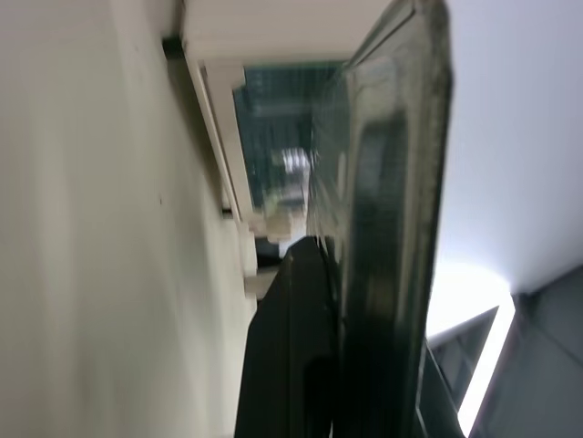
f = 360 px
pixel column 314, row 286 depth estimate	0.066 m.
